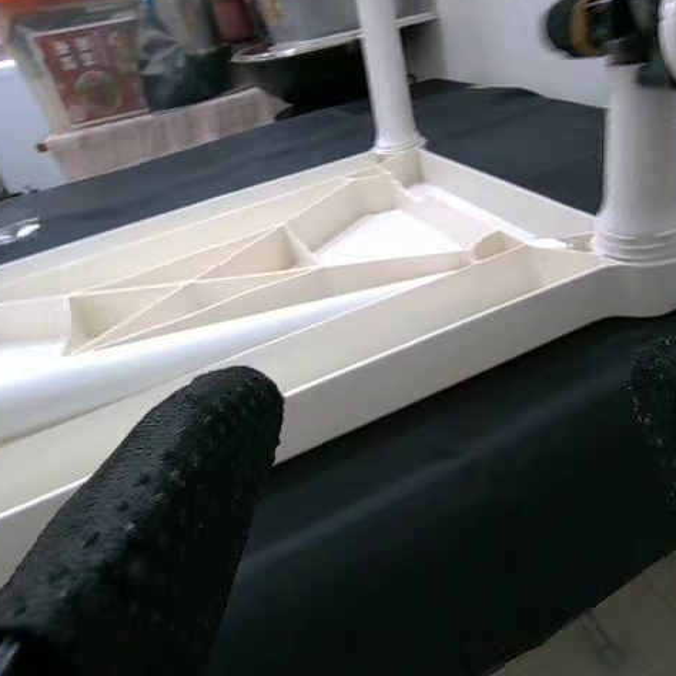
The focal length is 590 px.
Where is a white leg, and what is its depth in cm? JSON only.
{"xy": [382, 52], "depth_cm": 48.9}
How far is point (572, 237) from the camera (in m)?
0.313
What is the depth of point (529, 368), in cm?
27.6
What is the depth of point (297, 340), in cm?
27.5
